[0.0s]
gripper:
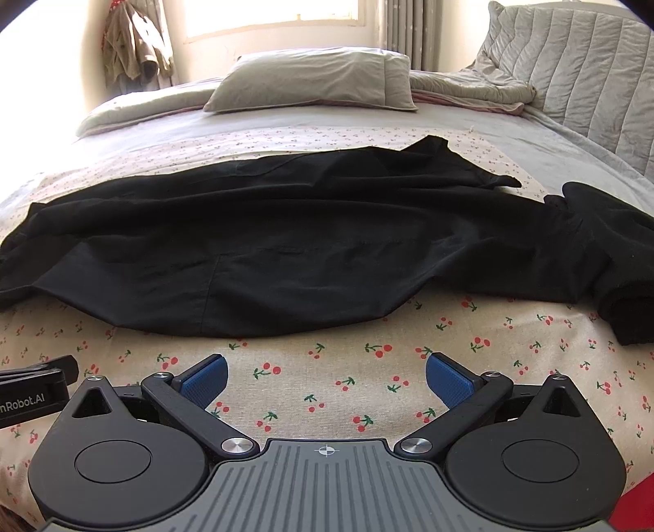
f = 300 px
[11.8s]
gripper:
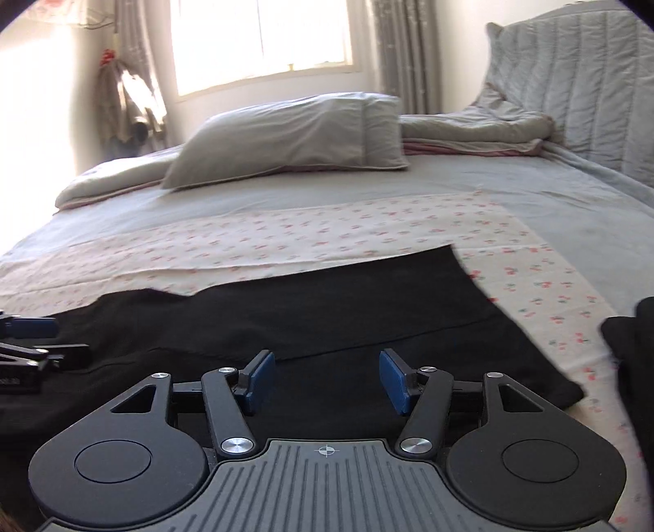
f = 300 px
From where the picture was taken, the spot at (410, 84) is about 72.6 in away.
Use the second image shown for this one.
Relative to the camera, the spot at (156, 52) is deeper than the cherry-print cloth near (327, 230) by 48.8 in.
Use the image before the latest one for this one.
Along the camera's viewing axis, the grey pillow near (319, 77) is 31.1 in out.
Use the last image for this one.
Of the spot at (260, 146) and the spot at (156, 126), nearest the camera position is the spot at (260, 146).
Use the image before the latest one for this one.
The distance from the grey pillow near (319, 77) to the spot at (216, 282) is 32.7 in.
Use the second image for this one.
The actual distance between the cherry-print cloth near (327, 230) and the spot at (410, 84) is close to 82.0 in.
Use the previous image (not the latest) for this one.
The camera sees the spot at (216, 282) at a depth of 10.0 in.
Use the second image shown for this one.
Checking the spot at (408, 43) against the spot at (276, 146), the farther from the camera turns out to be the spot at (408, 43).
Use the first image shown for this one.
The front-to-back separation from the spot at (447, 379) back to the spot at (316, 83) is 26.9 in.
